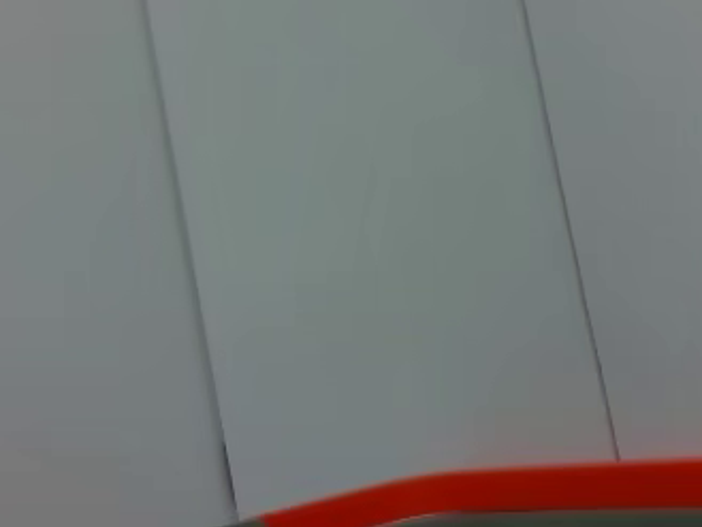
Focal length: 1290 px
The surface at 28,380 lies at a distance from the surface at 540,325 of about 38.6 centimeters.
The surface at 73,304 lies at a distance from the surface at 235,404 of about 14.7 centimeters.
The surface at 48,308 lies at a distance from the surface at 653,412 of about 45.8 centimeters.
Weighing the surface at 653,412 against the surface at 359,131 for camera distance, the nearer is the surface at 653,412.
From the camera's viewpoint, the closer of the surface at 540,325 and the surface at 235,404 is the surface at 540,325.
